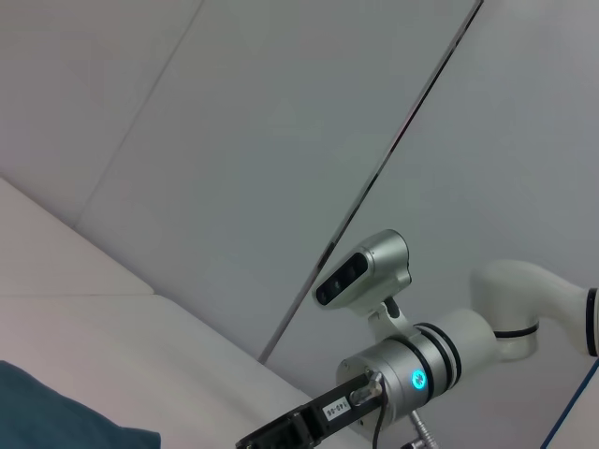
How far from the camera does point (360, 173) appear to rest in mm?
838

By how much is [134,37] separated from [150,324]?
48.9 cm

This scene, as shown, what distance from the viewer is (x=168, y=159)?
2.993 ft

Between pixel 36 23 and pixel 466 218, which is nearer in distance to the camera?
pixel 466 218

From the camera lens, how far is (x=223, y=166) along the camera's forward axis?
890mm

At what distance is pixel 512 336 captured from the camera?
20.97 inches

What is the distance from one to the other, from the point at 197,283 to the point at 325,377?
0.789 ft

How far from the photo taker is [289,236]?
857mm

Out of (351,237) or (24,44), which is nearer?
(351,237)

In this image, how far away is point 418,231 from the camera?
0.81 meters

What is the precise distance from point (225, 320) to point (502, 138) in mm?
480

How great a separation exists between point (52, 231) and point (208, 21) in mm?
407

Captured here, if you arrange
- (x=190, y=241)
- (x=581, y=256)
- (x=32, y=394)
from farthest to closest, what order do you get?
(x=190, y=241) > (x=581, y=256) > (x=32, y=394)

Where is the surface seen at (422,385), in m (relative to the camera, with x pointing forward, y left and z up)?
(0.475, -0.107, -0.131)

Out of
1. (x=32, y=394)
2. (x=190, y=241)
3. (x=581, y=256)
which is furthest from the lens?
(x=190, y=241)

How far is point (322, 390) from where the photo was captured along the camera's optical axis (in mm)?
829

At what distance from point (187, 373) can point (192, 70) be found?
49.6 cm

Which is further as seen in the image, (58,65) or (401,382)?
(58,65)

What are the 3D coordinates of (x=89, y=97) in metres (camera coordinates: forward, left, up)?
(0.953, 0.338, 0.217)

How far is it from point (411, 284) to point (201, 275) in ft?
1.04

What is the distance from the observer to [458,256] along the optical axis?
2.620 feet

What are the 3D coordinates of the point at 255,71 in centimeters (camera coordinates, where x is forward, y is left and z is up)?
(88.8, 6.0, 24.4)

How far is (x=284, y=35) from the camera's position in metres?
0.88
